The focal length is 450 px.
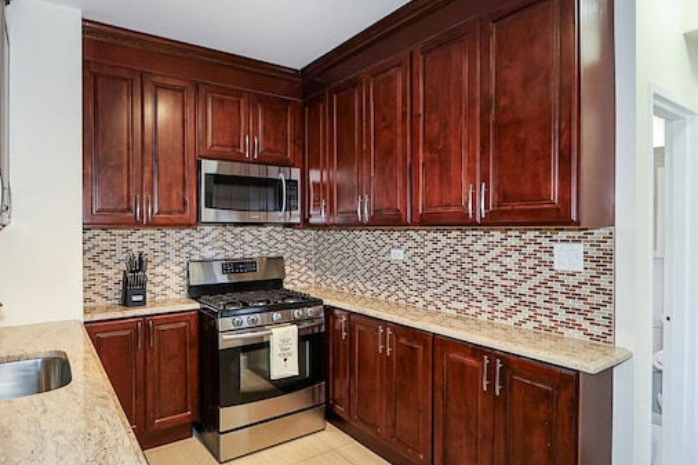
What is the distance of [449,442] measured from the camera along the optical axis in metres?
2.27

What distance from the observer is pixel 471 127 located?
230cm

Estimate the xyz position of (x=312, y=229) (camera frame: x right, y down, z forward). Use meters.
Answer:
(-0.32, -0.02, 3.79)

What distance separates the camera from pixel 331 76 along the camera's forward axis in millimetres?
3282

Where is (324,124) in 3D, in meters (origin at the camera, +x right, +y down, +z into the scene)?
(-0.19, -0.79, 3.35)

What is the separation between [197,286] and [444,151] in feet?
6.56

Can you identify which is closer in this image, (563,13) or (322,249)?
(563,13)

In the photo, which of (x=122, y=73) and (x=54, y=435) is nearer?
(x=54, y=435)

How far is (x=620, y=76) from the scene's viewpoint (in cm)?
209

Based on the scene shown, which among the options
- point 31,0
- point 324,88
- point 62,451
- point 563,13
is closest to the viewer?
point 62,451

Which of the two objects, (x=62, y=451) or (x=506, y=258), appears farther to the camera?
(x=506, y=258)

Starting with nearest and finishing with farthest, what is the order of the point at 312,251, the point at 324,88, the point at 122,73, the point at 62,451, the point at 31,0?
the point at 62,451, the point at 31,0, the point at 122,73, the point at 324,88, the point at 312,251

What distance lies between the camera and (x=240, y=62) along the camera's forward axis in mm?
3251

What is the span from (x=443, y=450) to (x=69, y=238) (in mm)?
2323

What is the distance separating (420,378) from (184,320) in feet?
5.04

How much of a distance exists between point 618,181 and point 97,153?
2.80 metres

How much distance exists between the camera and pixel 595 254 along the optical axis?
6.99ft

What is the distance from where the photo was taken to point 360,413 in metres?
2.86

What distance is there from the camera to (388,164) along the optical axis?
9.19 ft

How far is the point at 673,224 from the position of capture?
101 inches

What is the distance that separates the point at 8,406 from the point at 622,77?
8.63 ft

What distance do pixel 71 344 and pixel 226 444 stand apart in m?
1.21

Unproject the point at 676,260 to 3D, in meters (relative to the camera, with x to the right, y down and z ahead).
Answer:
(1.75, 0.15, 2.55)
